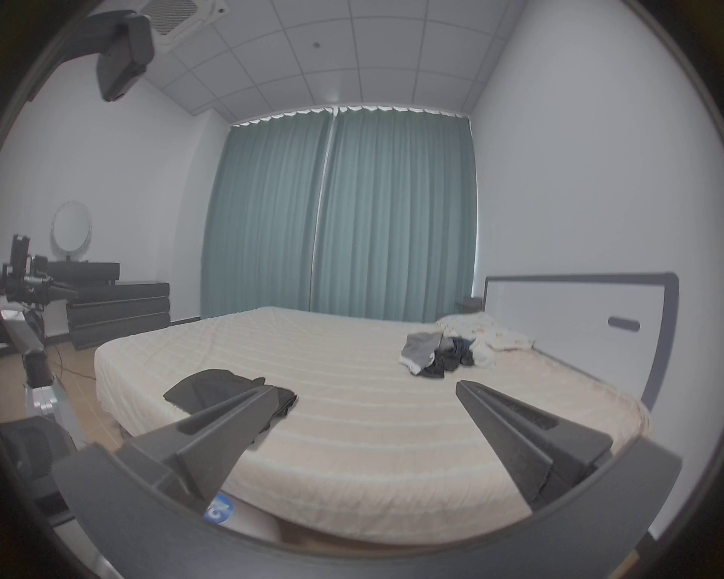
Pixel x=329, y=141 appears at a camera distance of 1.94 m.
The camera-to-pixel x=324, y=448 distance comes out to 0.32 m.
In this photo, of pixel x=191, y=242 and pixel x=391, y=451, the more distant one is pixel x=191, y=242.
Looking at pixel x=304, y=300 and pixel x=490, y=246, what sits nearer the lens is pixel x=490, y=246.
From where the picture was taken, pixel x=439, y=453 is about 0.31 m away.
